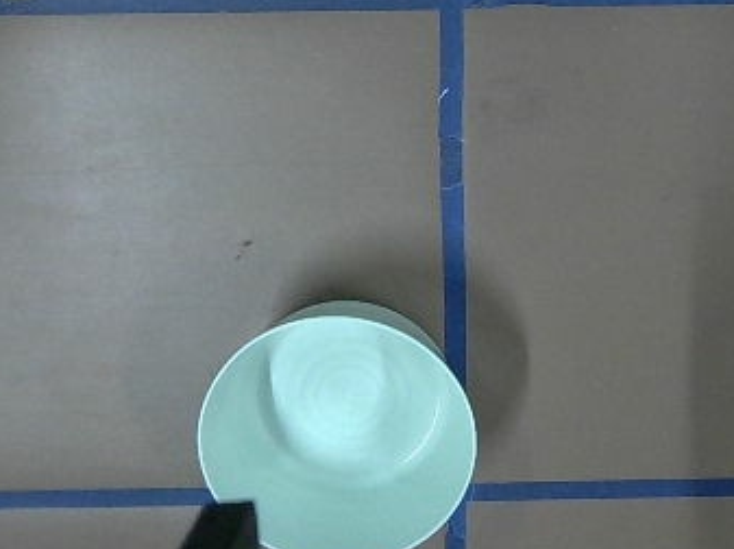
Relative to where the hand is now, is the mint-green bowl seen at (338, 438) left or right? left
how much further does the gripper need to advance to be level with the mint-green bowl seen at (338, 438)
[m] 0.311 m
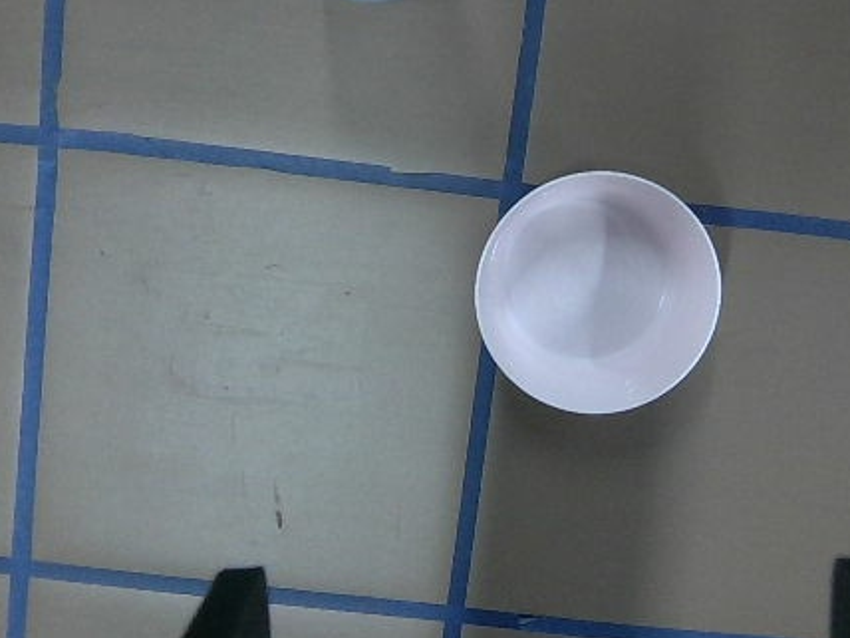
Relative to where the hand is now, is the pale pink bowl seen at (596, 295) left or right? right
how much further does the gripper need to advance to be level with the pale pink bowl seen at (596, 295)
[m] 0.328 m
